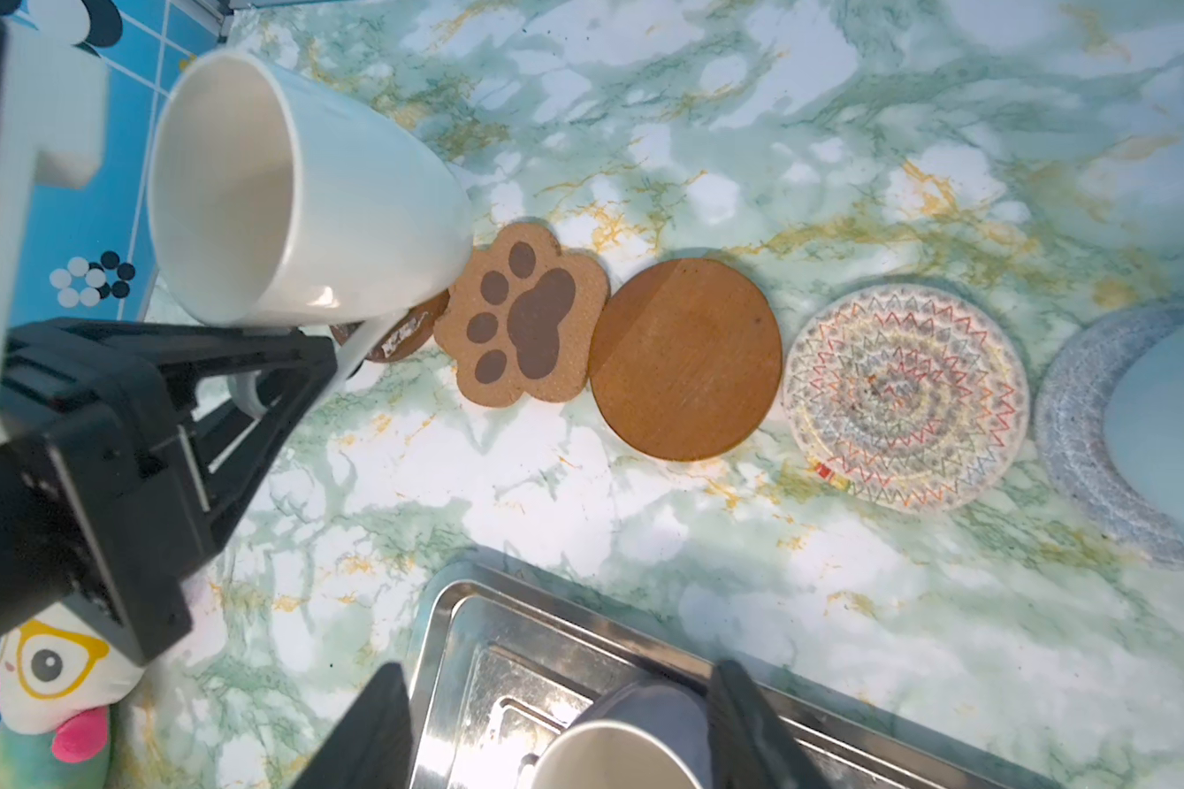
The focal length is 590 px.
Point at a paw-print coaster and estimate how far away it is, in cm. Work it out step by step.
Location: (523, 313)
Edge pixels: (496, 407), (544, 227)
Size in the image = sqrt((544 - 496)**2 + (407 - 227)**2) = 186 px
True size ~ 11.6 cm
Depth = focal length * true size / size in the image = 590 * 11.6 / 186 = 36.8 cm
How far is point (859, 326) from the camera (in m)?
0.31
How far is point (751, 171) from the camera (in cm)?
35.2
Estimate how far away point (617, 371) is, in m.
0.35
